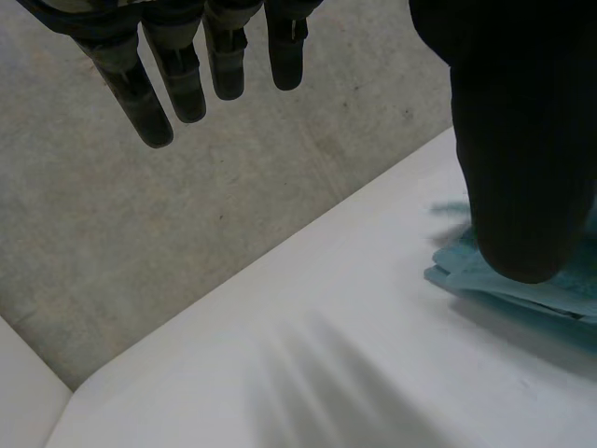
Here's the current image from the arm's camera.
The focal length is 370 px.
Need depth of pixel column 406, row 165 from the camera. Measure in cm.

70

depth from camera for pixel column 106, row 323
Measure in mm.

607

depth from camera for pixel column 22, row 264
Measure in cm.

56

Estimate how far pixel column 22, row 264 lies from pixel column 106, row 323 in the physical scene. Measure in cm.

15

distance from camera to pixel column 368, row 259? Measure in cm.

49

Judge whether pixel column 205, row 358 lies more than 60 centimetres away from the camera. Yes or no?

no

